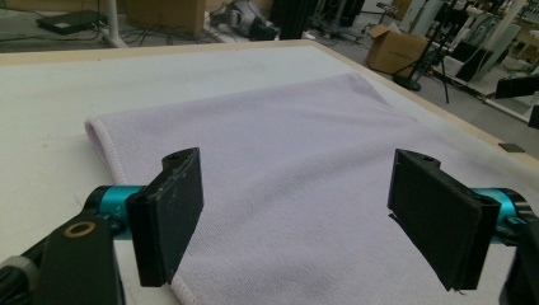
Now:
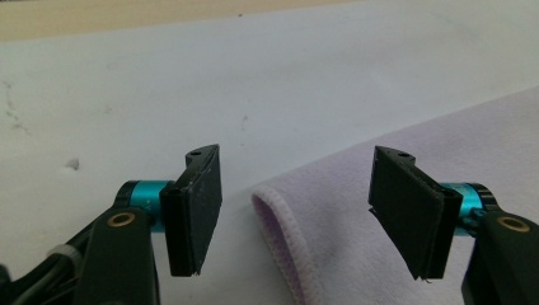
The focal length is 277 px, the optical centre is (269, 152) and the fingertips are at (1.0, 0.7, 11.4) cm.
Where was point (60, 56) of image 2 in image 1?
out of view
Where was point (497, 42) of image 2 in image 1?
[278, 70]
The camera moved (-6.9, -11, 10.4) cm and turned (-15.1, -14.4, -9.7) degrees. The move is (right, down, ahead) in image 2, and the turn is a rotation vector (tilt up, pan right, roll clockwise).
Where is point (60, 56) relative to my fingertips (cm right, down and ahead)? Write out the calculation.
Same point in image 1: out of view, so can't triangulate
Depth ≈ 15.6 cm
Right of the camera ≈ -11.9 cm
Down from the camera ≈ -5.5 cm
Offset = (right, down, depth) − fingertips = (-11.9, -5.5, 15.6) − (1.0, 0.7, 11.4) = (-12.9, -6.2, 4.2) cm
If I closed now, would that point be between the fingertips? no
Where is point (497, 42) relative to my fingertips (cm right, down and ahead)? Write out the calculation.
Same point in image 1: (278, 70)
Lens distortion: small
Corrected for the turn = (278, 70) rotated by (15.1, 14.4, 9.7) degrees = (379, -15)
Disparity in x = 379 − 497 = -118 px
Pixels from centre = 379 − 269 = 110 px
Depth = (focal length × move right − pixels from centre × move ahead) ÷ disparity = (277 × (-6.9) − 110 × 10.4) ÷ (-118) = (-1911.3 − 1144) ÷ (-118) = -3055.3 ÷ (-118) = 25.9 cm
Right of the camera ≈ 21.6 cm
Down from the camera ≈ -10.4 cm
Offset = (right, down, depth) − fingertips = (21.6, -10.4, 25.9) − (1.0, 0.7, 11.4) = (20.6, -11.1, 14.5) cm
If I closed now, would that point be between the fingertips? no
